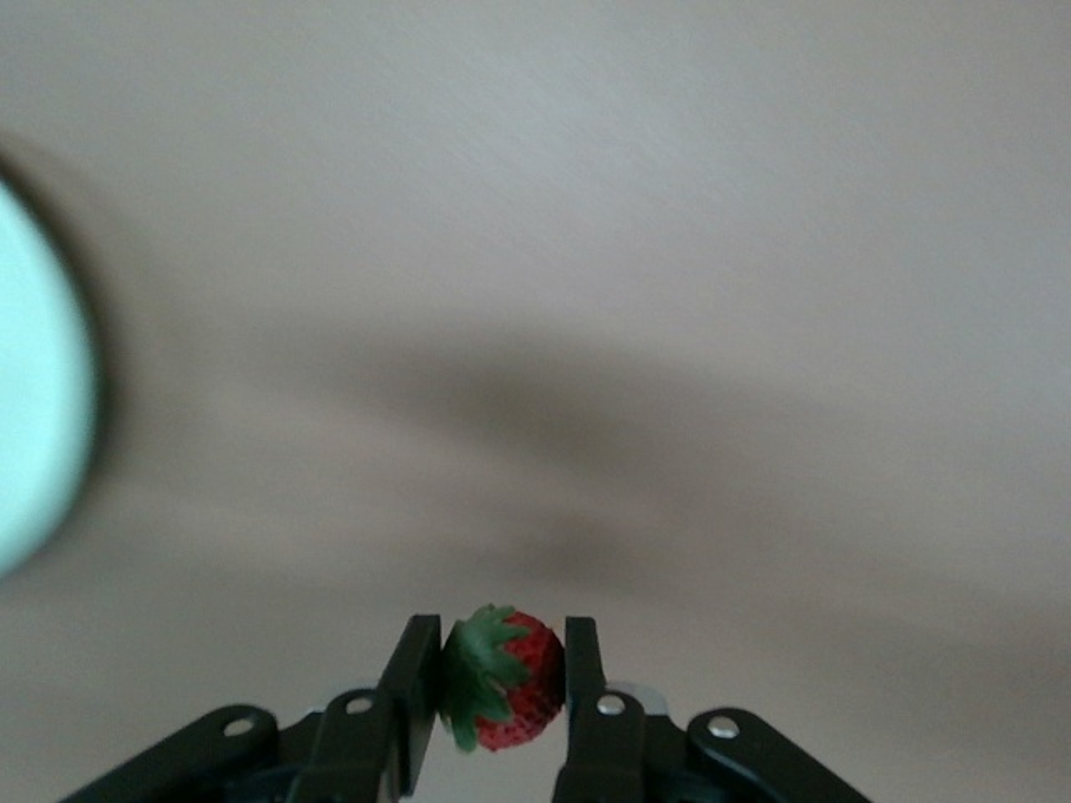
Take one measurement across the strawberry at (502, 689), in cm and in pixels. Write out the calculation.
Physical size ≈ 3.0 cm
Edge pixels: (502, 608), (502, 748)
Size in the image = 748 − 608 = 140 px
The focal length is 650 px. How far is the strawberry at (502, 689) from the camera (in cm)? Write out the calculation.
Distance = focal length × physical size / size in the image = 650 × 3.0 / 140 = 13.9 cm
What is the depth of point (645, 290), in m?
0.243
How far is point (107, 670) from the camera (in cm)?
28.5
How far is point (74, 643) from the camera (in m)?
0.282
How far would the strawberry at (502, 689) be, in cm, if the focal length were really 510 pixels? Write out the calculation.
Distance = focal length × physical size / size in the image = 510 × 3.0 / 140 = 10.9 cm
